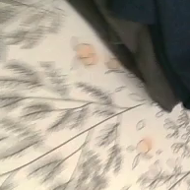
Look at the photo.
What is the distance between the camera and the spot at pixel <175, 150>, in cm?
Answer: 25
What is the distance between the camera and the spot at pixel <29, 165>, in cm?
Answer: 21
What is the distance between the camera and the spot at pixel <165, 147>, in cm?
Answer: 25
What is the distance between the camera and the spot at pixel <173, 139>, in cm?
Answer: 25
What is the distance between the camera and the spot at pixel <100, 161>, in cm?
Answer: 23
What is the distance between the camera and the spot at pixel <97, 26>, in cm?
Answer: 23
